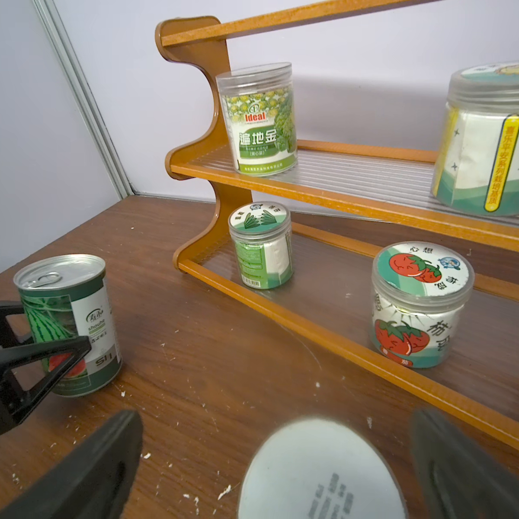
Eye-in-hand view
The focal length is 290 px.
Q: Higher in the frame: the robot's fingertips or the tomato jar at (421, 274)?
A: The tomato jar at (421, 274).
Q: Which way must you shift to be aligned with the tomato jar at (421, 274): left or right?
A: Right.
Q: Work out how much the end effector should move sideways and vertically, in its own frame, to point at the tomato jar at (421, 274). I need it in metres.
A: 0.140 metres to the right and 0.038 metres down.
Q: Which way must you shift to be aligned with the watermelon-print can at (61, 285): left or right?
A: Left.
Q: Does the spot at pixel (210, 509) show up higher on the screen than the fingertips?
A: No.
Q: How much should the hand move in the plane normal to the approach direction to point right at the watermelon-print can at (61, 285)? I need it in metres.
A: 0.191 metres to the left and 0.053 metres down.
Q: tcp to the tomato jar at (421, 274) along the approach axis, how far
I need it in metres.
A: 0.165 metres.
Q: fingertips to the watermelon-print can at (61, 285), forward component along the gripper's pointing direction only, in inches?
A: 6.7 inches.
